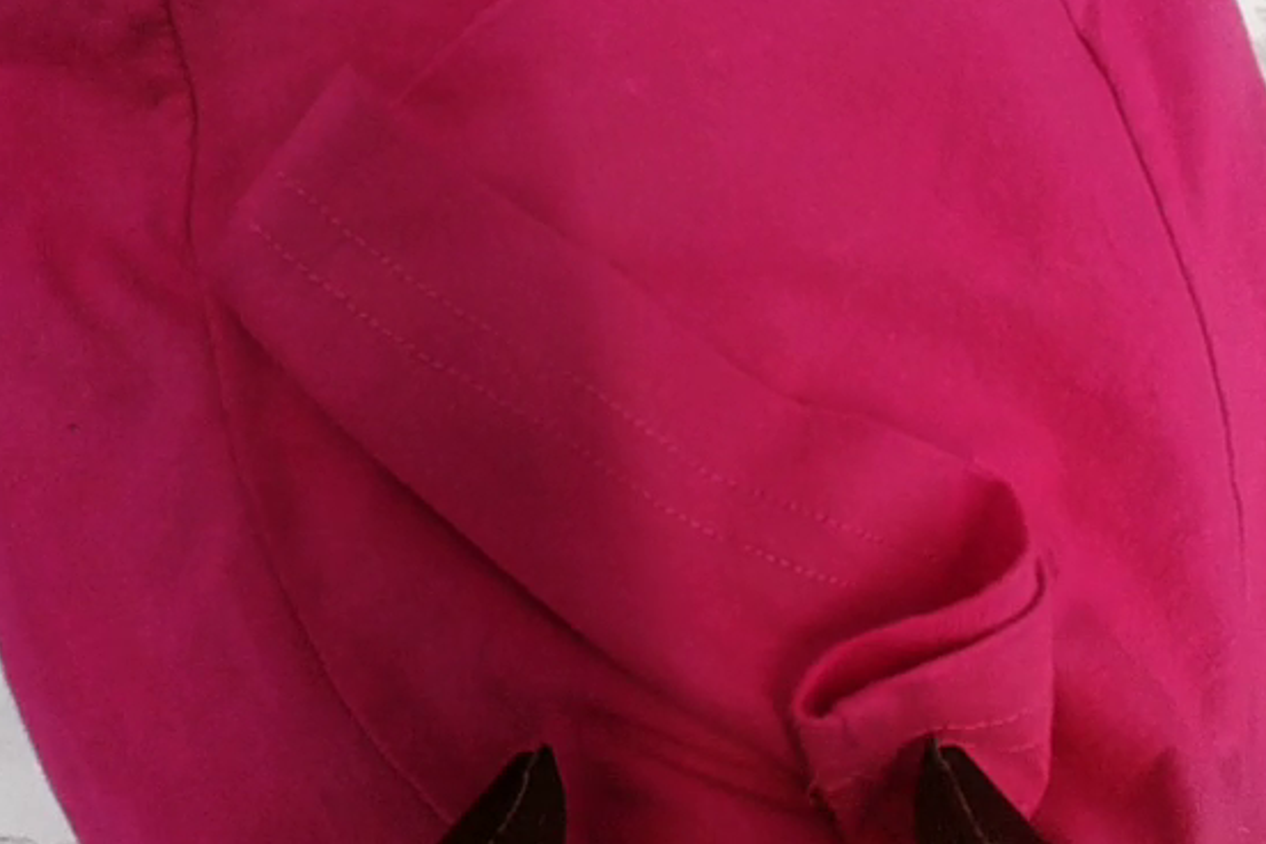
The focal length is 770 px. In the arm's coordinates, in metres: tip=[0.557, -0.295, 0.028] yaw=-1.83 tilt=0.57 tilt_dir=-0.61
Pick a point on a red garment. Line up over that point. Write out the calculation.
Red garment: pixel (700, 308)
Spot straight below the gripper: (738, 787)
Error right in the picture ≈ -0.004 m
Error up in the picture ≈ 0.064 m
Picture right, in the arm's axes = (cos(yaw), sin(yaw)) = (cos(-1.83), sin(-1.83)) = (-0.256, -0.967)
Picture up, in the arm's axes = (-sin(yaw), cos(yaw)) = (0.967, -0.256)
Move = error right × picture right + error up × picture up = -0.004 × (-0.256, -0.967) + 0.064 × (0.967, -0.256) = (0.063, -0.013) m
Target = tip + move = (0.557, -0.295) + (0.063, -0.013) = (0.620, -0.308) m
Distance to move = √(0.063² + (-0.013)²) = 0.064 m
Lined up before moving (within 0.02 m)? 0.064 ≥ 0.02, so no
